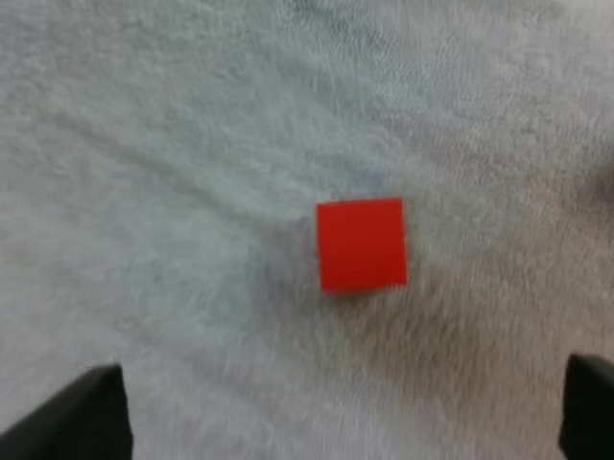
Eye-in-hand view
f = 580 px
Tell me how far into the scene the spot at (363, 285) sits, measured from the camera.
It's 26.7 centimeters away.
is there a red cube here
yep
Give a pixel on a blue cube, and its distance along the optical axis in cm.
I don't see a blue cube.
From this vantage point, how far off is the spot at (82, 46)?
It's about 30.7 centimeters away.
